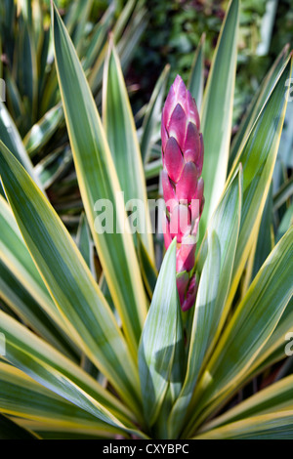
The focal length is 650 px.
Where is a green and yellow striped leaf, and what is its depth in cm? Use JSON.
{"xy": [99, 187], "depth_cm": 70.1}
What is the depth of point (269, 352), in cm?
69.9
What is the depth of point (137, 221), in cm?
73.6
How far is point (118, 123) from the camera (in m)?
0.77
